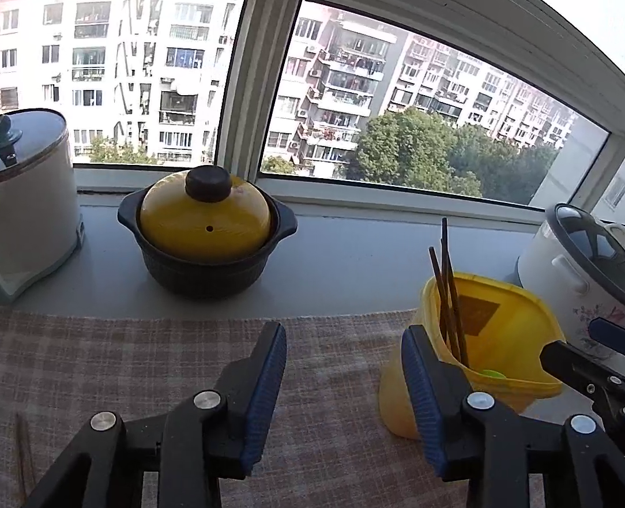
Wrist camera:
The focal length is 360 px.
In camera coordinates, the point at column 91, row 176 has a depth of 18 inches.
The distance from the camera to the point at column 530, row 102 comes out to 22 inches.
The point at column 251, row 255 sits 14 inches from the camera.
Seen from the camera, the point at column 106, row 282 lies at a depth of 14 inches.
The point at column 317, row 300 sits 17 inches from the camera.
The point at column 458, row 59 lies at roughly 19 inches from the camera.
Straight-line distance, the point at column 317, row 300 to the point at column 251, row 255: 5 inches.
